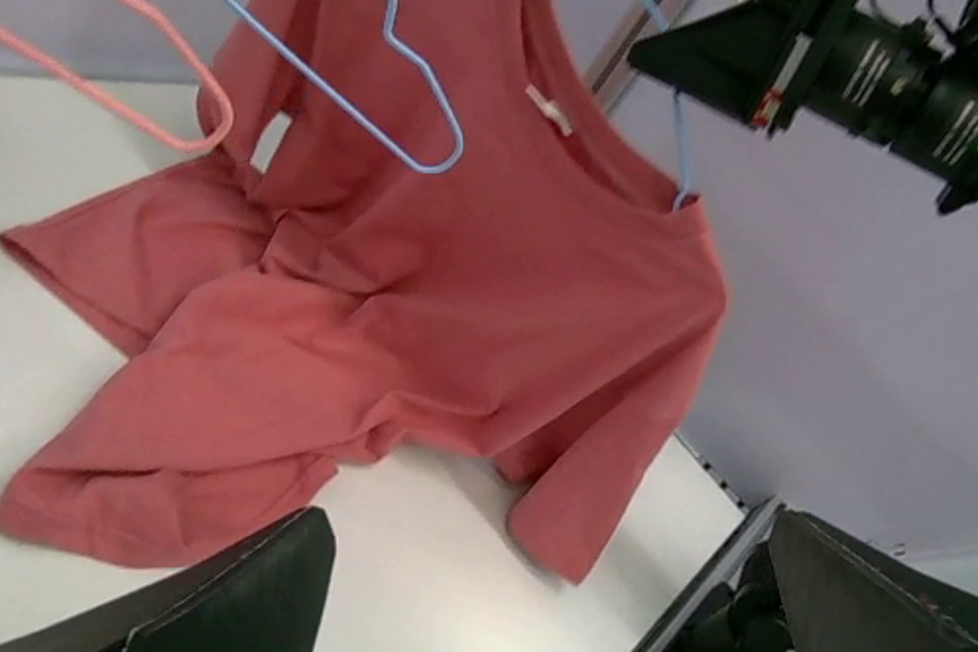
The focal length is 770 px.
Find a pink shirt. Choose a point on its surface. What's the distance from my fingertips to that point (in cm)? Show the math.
Where the fingertips would meet: at (551, 516), depth ≈ 14.9 cm
Pink shirt: at (315, 312), depth ≈ 62.4 cm
Forward = object depth - fingertip depth = 62.4 - 14.9 = 47.5 cm
Right of the fingertips ≈ -19.8 cm
Down from the fingertips ≈ -10.4 cm
Distance = √(forward² + right² + down²) = √(47.5² + (-19.8)² + (-10.4)²) = 52.5 cm
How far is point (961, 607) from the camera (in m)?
0.092
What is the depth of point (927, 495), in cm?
85.5
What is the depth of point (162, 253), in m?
0.615
